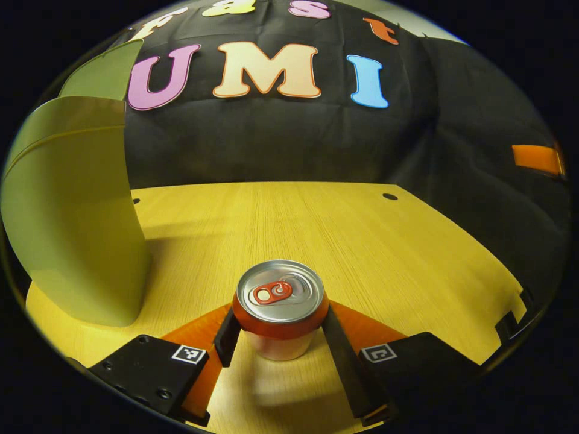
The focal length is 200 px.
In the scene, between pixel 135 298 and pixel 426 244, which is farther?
pixel 426 244

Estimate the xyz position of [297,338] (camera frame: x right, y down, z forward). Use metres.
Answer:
(0.005, 0.085, 0.097)

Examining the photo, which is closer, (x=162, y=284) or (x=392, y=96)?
(x=162, y=284)

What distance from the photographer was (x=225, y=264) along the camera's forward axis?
0.281m

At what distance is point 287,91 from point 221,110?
21.9cm

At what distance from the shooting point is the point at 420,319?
0.607 ft

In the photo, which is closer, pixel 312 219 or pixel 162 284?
pixel 162 284

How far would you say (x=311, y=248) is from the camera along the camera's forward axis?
0.337 meters

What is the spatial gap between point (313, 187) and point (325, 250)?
349 millimetres

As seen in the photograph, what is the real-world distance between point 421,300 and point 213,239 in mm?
379

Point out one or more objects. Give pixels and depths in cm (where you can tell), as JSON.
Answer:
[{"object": "green bin", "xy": [78, 217]}, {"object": "pop can", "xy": [280, 308], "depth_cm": 10.1}, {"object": "wooden table", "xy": [380, 241], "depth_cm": 36.0}]

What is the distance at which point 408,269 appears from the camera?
28.3 cm

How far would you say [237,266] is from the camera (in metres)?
0.281

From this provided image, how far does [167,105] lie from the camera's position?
43.1 centimetres

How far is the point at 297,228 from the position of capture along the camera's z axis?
39.6 cm

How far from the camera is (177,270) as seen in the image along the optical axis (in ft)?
0.837

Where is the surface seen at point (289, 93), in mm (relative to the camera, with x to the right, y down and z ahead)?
(5, -450, 497)

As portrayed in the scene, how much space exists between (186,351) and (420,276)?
0.344m
